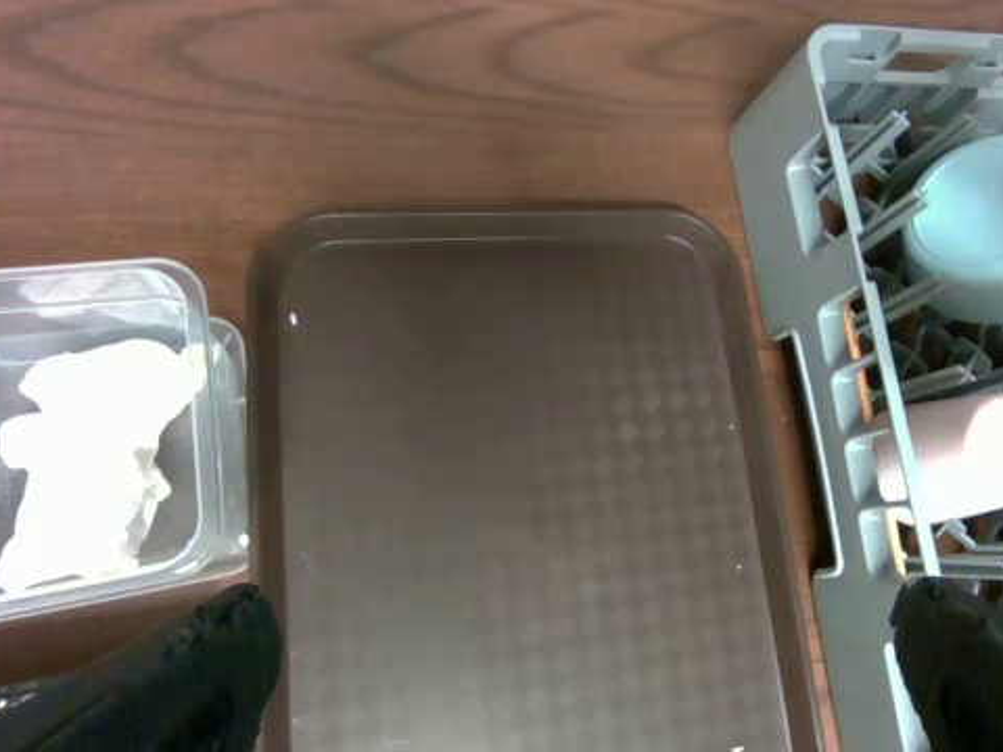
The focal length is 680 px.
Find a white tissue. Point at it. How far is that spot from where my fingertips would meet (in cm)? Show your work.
Where the fingertips would meet: at (575, 617), depth ≈ 9.5 cm
White tissue: at (109, 393), depth ≈ 32.7 cm
Forward = object depth - fingertip depth = 32.7 - 9.5 = 23.2 cm
Right of the fingertips ≈ -22.9 cm
Down from the fingertips ≈ -2.6 cm
Straight-line distance = √(forward² + right² + down²) = √(23.2² + (-22.9)² + (-2.6)²) = 32.7 cm
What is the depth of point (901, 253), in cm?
44.4
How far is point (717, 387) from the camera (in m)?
0.436
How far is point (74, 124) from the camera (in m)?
0.388
